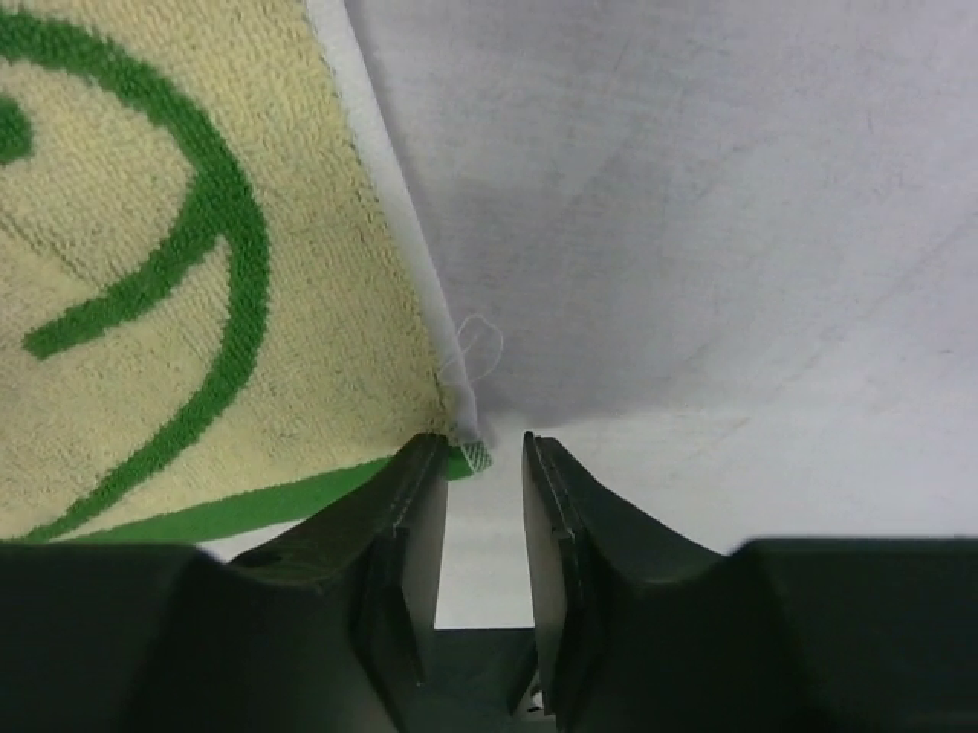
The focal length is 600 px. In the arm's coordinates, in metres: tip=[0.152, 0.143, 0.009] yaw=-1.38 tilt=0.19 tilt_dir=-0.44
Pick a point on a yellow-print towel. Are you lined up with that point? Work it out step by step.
Yellow-print towel: at (216, 339)
Going straight down, the gripper lands at: (472, 426)
Error right in the picture ≈ -0.055 m
Error up in the picture ≈ 0.032 m
Picture right, in the arm's axes = (cos(yaw), sin(yaw)) = (cos(-1.38), sin(-1.38)) = (0.190, -0.982)
Picture up, in the arm's axes = (-sin(yaw), cos(yaw)) = (0.982, 0.190)
Move = error right × picture right + error up × picture up = -0.055 × (0.190, -0.982) + 0.032 × (0.982, 0.190) = (0.021, 0.060) m
Target = tip + move = (0.152, 0.143) + (0.021, 0.060) = (0.173, 0.203) m
Length of the move = √(0.021² + 0.060²) = 0.064 m
Lined up (within 0.02 m)? 0.064 ≥ 0.02, so no
